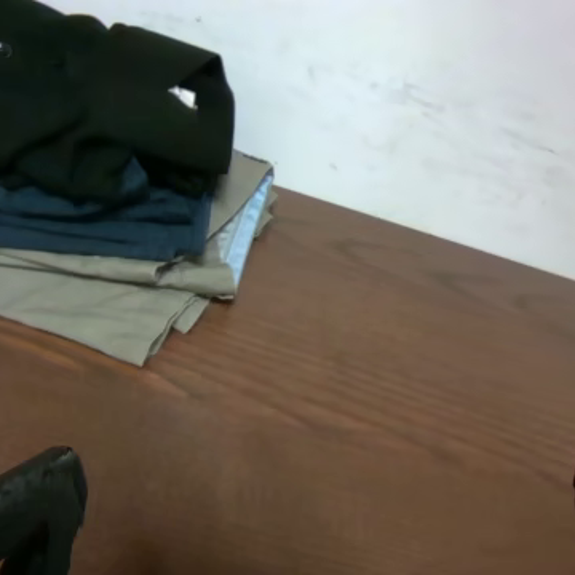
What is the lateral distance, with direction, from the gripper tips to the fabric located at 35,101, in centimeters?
Left: 20.0 cm
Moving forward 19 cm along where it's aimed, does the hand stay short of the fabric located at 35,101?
Yes
